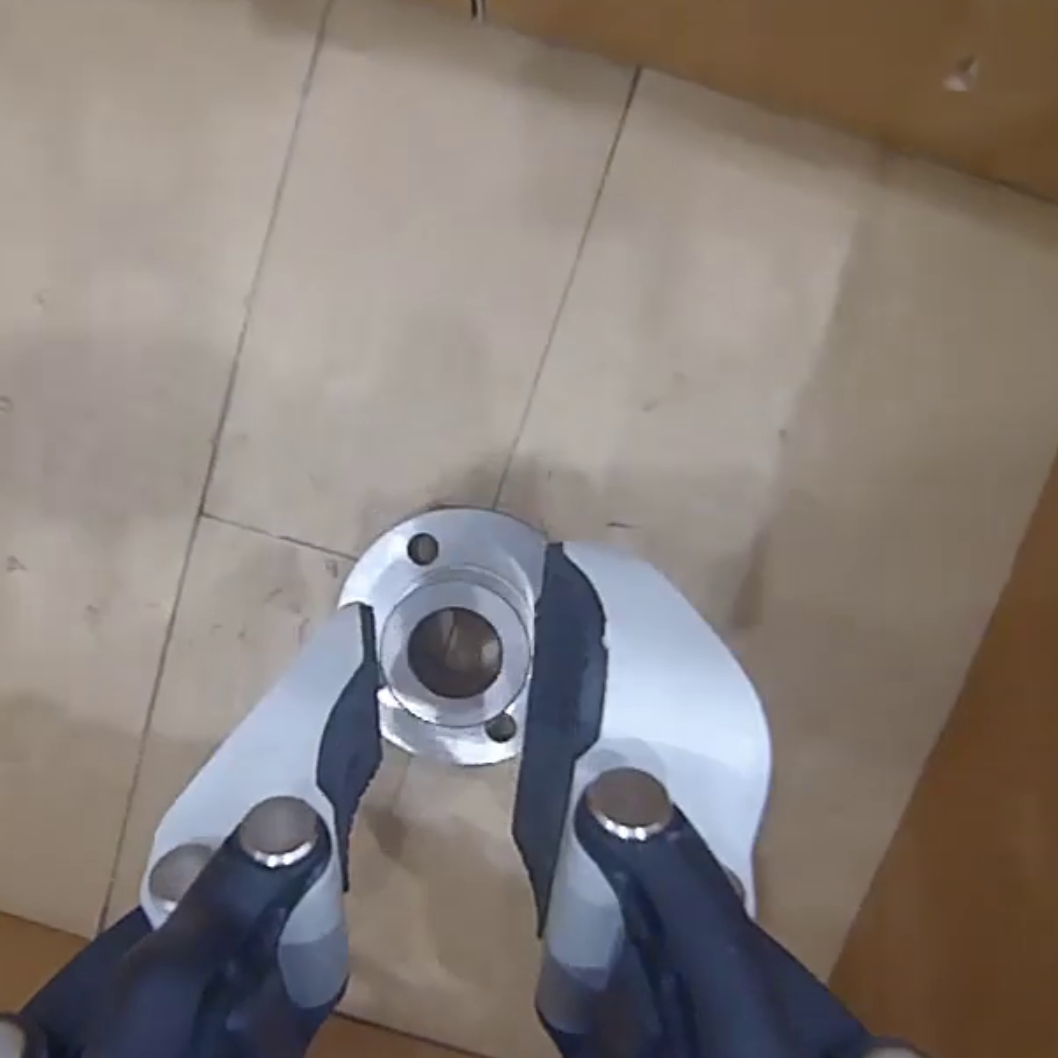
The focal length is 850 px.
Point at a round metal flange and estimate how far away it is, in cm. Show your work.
Pixel: (449, 586)
Endpoints: (421, 756), (450, 508)
Size in the image = √((450 − 421)² + (756 − 508)²) = 250 px
Real size ≈ 5.4 cm
Distance from the camera = focal length × real size ÷ size in the image = 850 × 5.4 ÷ 250 = 18.4 cm
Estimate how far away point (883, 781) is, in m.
0.193
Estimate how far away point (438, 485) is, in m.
0.183
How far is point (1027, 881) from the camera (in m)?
0.149
